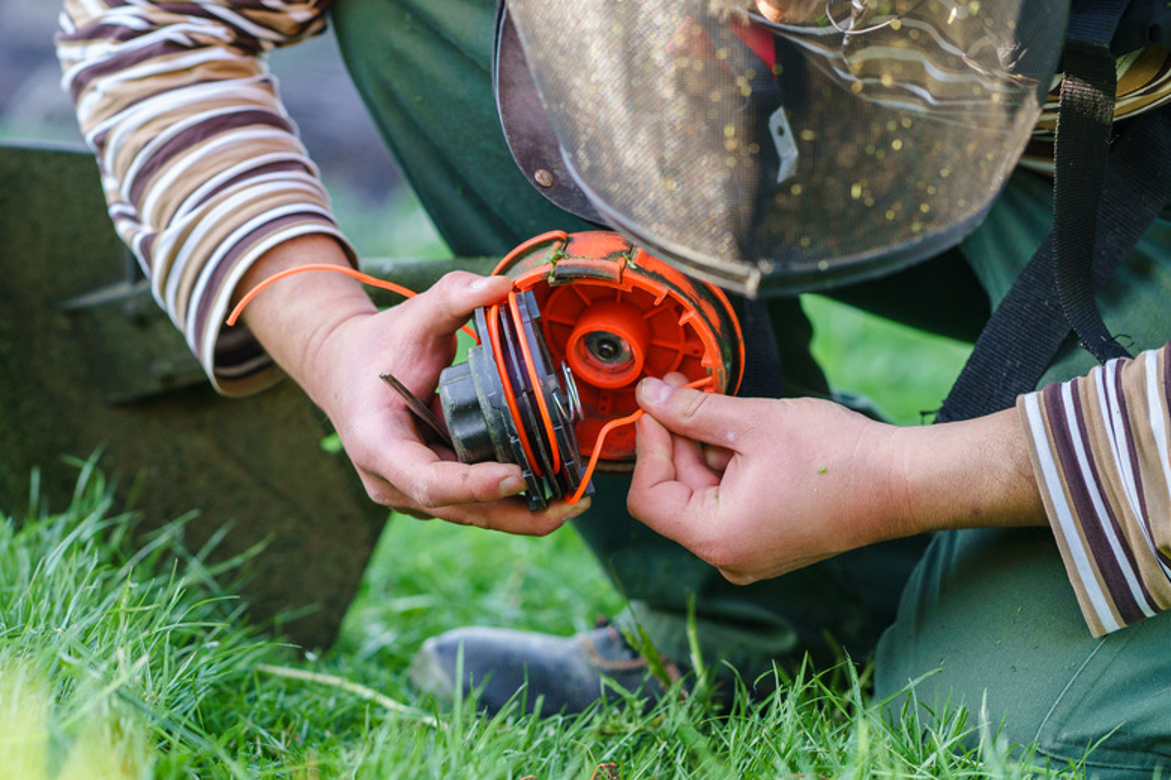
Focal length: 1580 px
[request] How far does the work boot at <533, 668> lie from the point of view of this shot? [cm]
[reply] The depth is 97.4 centimeters.
